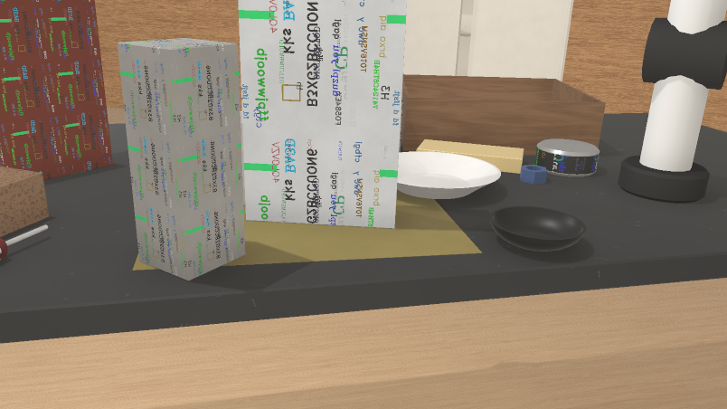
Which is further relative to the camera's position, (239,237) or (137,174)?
(239,237)

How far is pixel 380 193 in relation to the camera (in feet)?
2.097

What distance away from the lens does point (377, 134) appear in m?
0.619

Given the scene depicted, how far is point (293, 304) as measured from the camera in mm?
526

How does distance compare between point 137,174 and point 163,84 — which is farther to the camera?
point 137,174

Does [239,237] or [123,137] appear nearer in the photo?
[239,237]

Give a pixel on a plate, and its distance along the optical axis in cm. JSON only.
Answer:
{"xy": [442, 175], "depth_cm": 82.9}

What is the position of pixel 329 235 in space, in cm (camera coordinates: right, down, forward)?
(-3.5, 3.2, 62.8)

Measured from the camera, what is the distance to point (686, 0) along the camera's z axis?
0.711m

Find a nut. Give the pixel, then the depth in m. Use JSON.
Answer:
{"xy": [533, 174], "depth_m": 0.814}

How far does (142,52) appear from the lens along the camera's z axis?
47.8 centimetres

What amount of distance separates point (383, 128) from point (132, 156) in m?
0.239

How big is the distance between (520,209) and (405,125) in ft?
1.062

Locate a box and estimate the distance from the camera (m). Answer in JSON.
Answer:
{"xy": [321, 101], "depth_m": 0.612}

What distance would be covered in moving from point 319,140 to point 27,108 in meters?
0.375

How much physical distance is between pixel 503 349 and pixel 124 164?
1281 mm

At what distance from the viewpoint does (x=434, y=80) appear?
116.5cm

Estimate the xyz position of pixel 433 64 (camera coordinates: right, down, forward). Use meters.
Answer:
(0.278, -0.554, 2.461)

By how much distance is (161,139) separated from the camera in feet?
1.617

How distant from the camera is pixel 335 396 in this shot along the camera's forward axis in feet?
5.093
